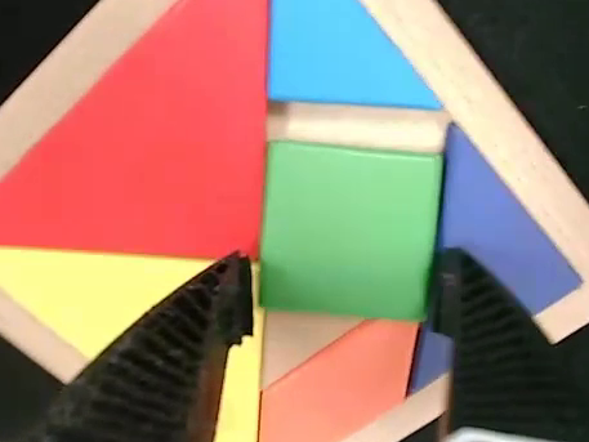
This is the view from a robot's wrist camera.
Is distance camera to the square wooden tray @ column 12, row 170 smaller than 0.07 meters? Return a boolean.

False

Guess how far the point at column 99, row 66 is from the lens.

It's roughly 11.7 centimeters from the lens.

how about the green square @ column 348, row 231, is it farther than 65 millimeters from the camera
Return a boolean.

True

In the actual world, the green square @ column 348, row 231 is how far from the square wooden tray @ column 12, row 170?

I get 7.3 centimeters.

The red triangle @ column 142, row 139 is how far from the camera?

About 12.3 centimeters from the camera.

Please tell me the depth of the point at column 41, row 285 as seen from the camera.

Somewhere near 13.8 centimeters.

